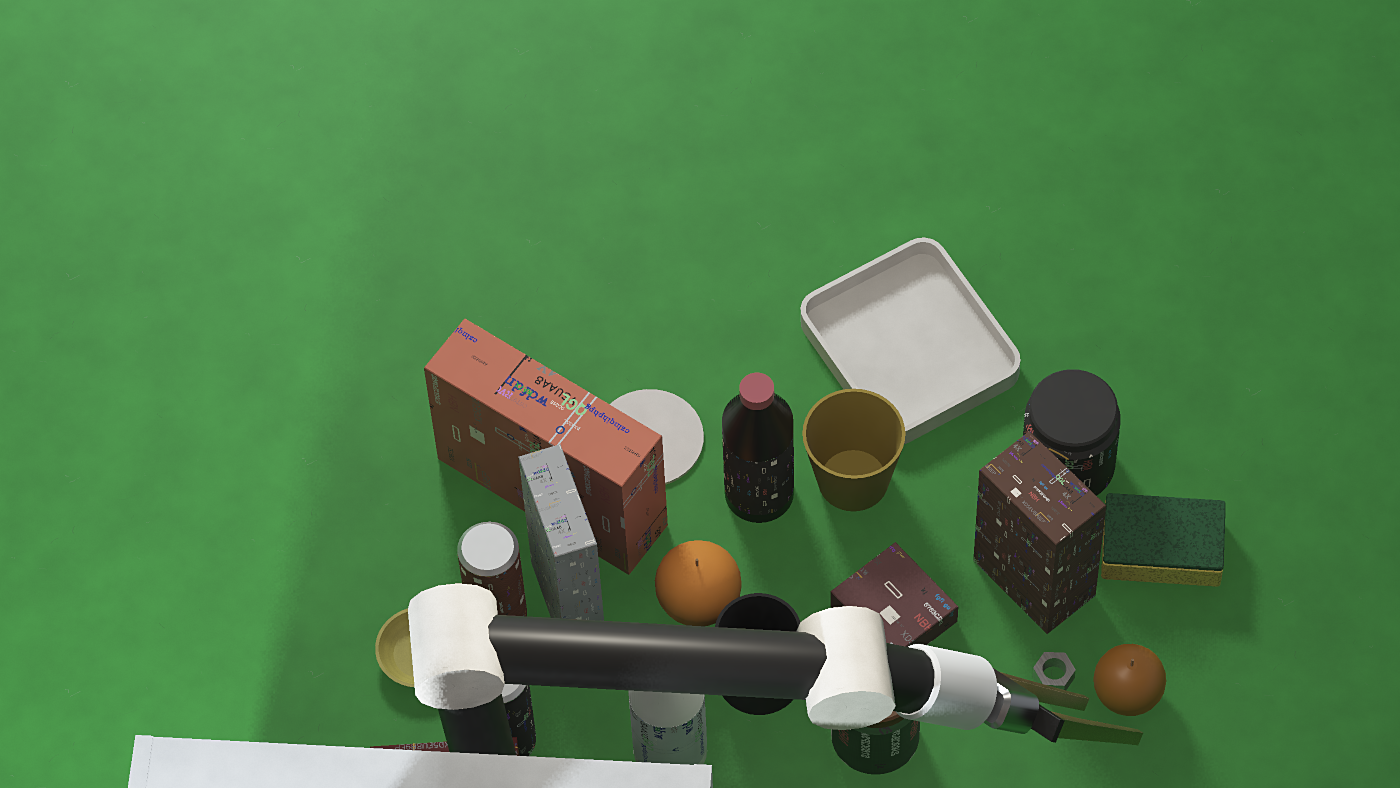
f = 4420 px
**Kindly provide the distance between the box at (537, 413) and the cup at (853, 446).**
About 0.3 meters.

**width of the jar at (1077, 424)?**
About 0.1 meters.

**I want to know how far the cup at (853, 446) is from the camera.**
About 4.0 meters.

